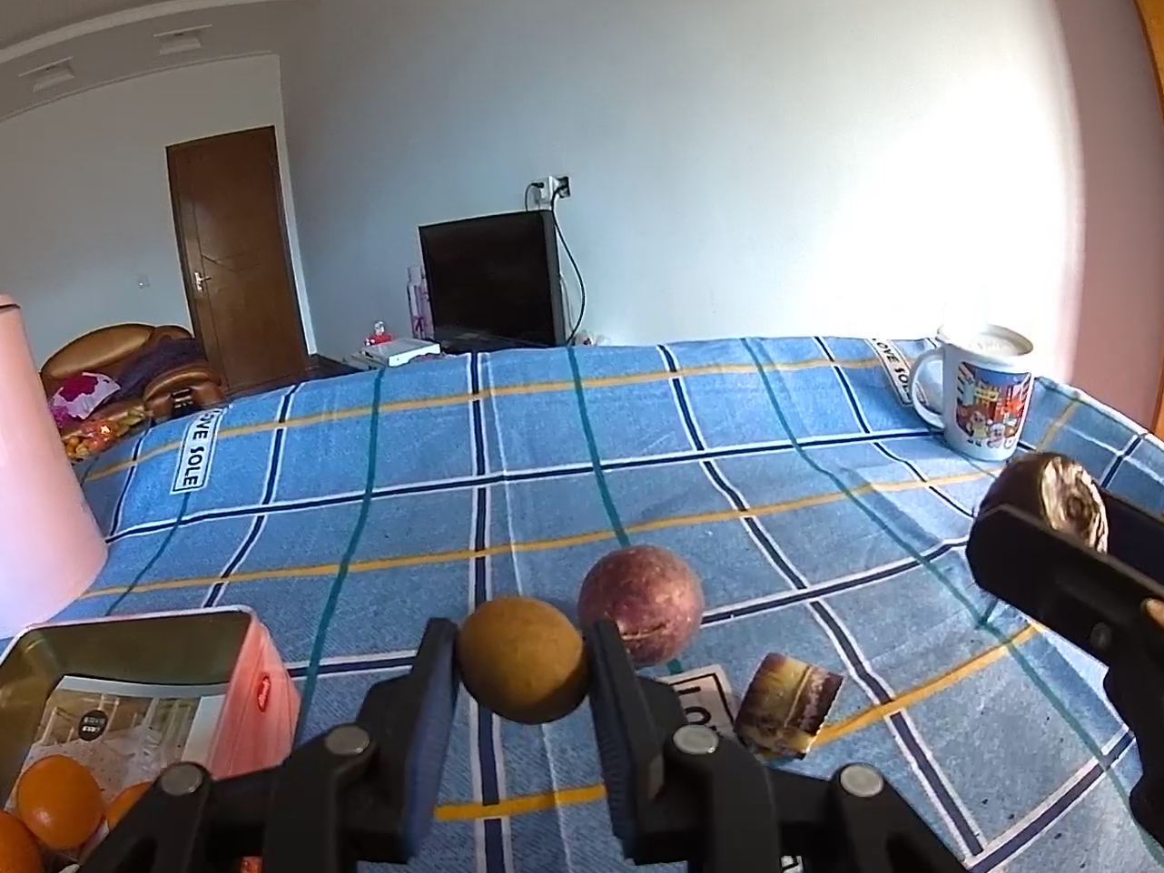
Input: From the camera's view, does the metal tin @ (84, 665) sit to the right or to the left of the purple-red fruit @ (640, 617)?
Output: left
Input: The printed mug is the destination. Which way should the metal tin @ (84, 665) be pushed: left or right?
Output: right
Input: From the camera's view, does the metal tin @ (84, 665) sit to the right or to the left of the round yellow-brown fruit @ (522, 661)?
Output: left
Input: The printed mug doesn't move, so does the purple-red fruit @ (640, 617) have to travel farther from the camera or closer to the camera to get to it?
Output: farther
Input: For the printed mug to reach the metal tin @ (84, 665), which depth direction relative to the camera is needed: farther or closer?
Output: closer
